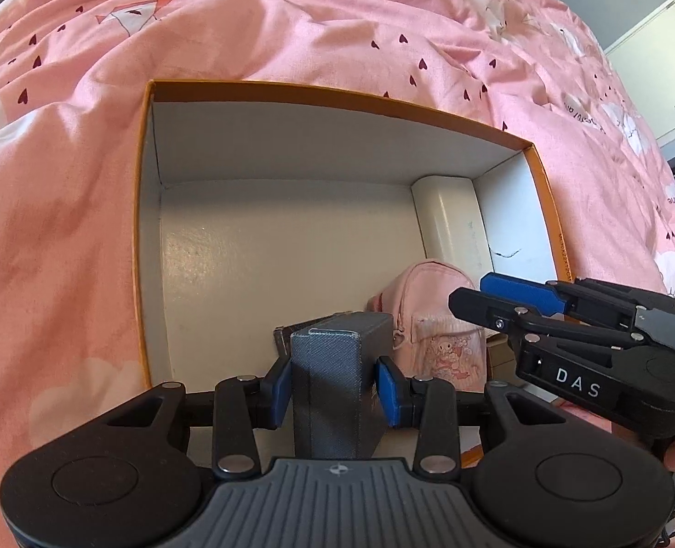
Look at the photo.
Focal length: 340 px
Do you think the surface at (302, 126) or the surface at (149, 103) is closer to the camera? Answer: the surface at (149, 103)
Tell me the distance from the viewpoint to the surface at (467, 53). Give it in m. Answer: ~0.371 m
which one closer to camera, the surface at (82, 359) or the surface at (134, 410)? Answer: the surface at (134, 410)
How far back from the lens is the surface at (303, 116) (m)? Answer: ~0.191 m
Report the depth value at the surface at (422, 337). Give it in m. Answer: ~0.225 m
How far is the surface at (467, 53) away from the surface at (303, 116) (m)? Answer: ~0.337 m
